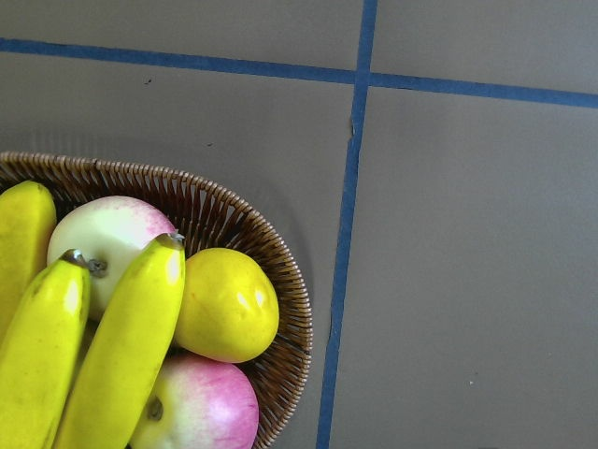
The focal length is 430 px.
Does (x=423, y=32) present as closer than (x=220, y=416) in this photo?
No

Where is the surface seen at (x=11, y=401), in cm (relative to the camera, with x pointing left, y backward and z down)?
(14.4, -21.4, 8.9)

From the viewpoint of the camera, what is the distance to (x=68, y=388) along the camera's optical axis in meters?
0.228

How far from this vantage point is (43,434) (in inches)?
8.69

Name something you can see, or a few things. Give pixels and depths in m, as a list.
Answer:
- round yellow fruit [223,303]: 0.255 m
- pale apple [107,234]: 0.257 m

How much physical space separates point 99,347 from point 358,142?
0.220m

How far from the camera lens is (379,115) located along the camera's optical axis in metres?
0.326

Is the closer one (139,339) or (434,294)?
(139,339)

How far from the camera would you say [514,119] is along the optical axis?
1.069ft

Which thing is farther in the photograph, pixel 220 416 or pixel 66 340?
pixel 220 416

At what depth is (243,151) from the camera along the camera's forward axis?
32.9 centimetres

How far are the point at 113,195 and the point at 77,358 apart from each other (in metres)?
0.116

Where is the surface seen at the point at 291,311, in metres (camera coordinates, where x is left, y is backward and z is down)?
(0.006, -0.302, 0.061)

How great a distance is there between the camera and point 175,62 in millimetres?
324

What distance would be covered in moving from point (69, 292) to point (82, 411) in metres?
0.064

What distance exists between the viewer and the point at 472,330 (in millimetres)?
340

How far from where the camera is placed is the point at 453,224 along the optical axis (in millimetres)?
333

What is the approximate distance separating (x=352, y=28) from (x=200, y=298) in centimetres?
22.3
